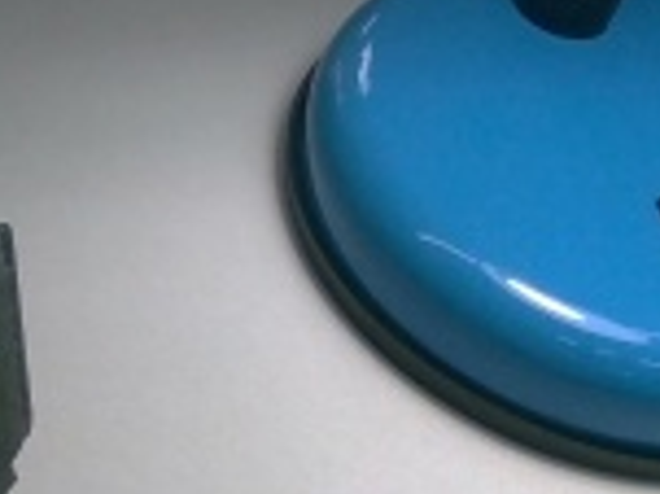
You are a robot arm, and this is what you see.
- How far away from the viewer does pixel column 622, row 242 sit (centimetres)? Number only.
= 17.8
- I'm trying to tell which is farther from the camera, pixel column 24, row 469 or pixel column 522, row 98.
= pixel column 522, row 98
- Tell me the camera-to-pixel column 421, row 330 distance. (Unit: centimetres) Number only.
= 17.4
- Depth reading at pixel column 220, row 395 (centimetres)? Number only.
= 16.8
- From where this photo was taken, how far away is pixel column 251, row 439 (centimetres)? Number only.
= 16.3
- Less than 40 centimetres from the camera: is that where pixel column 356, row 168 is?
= yes
